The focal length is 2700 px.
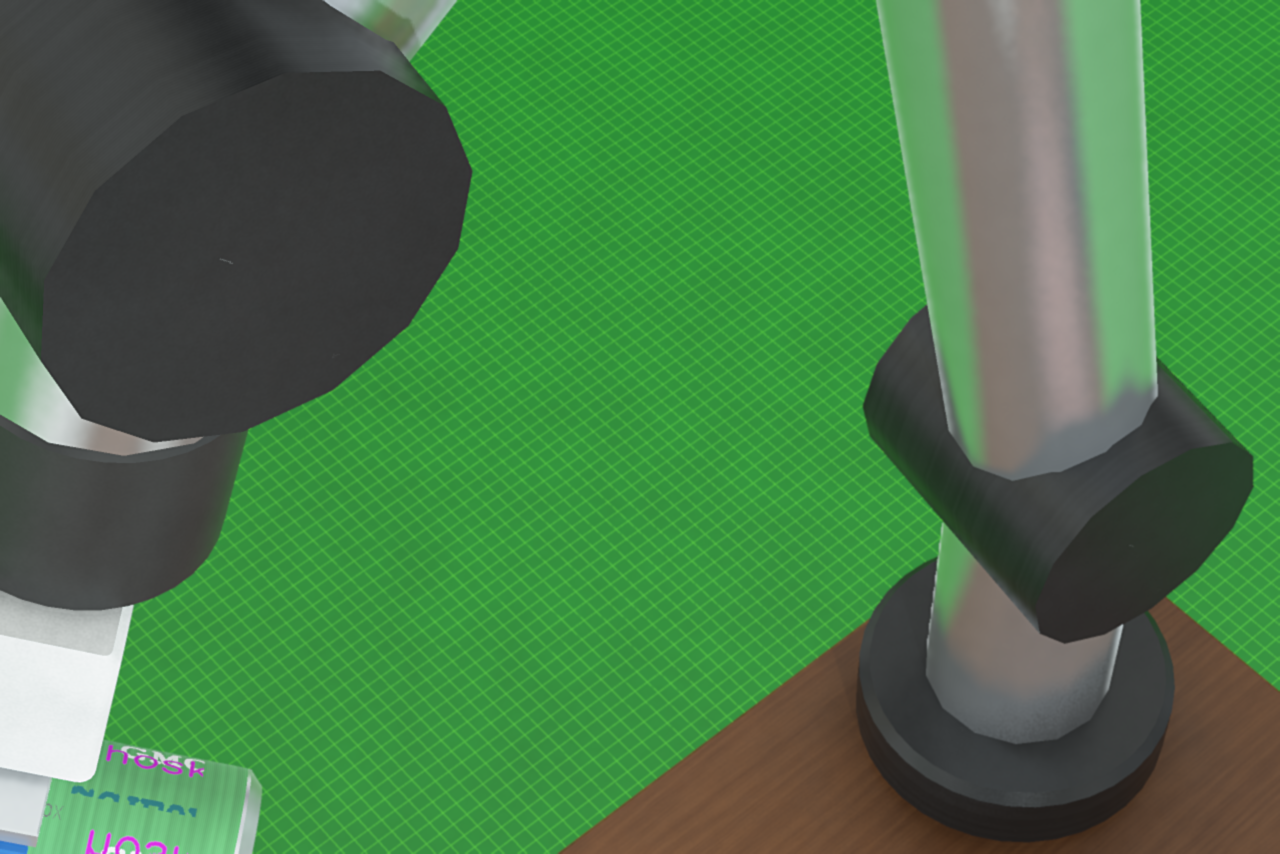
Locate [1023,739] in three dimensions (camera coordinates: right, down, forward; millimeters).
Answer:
(148, 121, 1043)

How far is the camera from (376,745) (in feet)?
6.46

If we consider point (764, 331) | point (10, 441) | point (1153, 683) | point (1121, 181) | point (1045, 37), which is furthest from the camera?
point (764, 331)

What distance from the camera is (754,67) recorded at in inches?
94.46

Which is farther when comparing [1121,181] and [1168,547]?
[1168,547]

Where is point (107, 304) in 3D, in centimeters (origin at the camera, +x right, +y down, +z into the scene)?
(-10.2, -2.4, 51.7)

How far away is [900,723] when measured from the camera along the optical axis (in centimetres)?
105.1

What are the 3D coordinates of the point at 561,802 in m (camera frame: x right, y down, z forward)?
(-0.056, 0.270, 1.936)

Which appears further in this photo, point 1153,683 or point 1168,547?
point 1153,683

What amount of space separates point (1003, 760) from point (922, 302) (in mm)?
1211

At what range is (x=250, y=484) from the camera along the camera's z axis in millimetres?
2118

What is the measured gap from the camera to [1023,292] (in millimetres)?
814

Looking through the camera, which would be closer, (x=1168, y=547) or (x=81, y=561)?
(x=81, y=561)

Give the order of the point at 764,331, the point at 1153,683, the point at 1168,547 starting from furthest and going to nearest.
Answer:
the point at 764,331 → the point at 1153,683 → the point at 1168,547

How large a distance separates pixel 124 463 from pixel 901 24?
25.8 centimetres

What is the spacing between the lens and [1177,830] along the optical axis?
106.0 centimetres

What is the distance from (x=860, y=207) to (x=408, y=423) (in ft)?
1.44

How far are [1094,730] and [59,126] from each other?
2.093 feet

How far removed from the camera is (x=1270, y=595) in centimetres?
203.9

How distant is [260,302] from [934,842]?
0.58 metres

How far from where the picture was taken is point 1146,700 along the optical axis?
1.06 meters

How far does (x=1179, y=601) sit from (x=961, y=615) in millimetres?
1076

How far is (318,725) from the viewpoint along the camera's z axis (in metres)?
1.98
